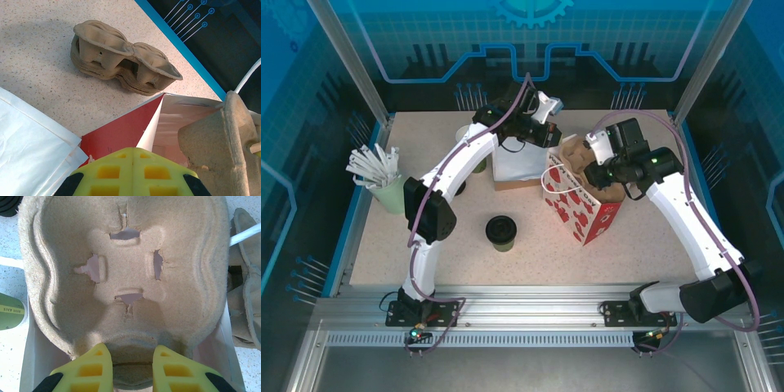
Point column 45, row 366 vs point column 193, row 374: how much deeper into the scene is the first? A rough figure will do.
Roughly 66 mm.
Does point column 160, row 364 appear closer to the camera than point column 237, row 307 in this picture?
Yes.
Tell me which of point column 241, row 248 and point column 167, row 215 sits nearer to the lens.
Point column 167, row 215.
what is distance of point column 58, row 320 to the camera
A rough figure will do.
Roughly 91 mm.
Q: distance between point column 160, row 364 and point column 167, row 215? A rough figure will do.
Roughly 80 mm.
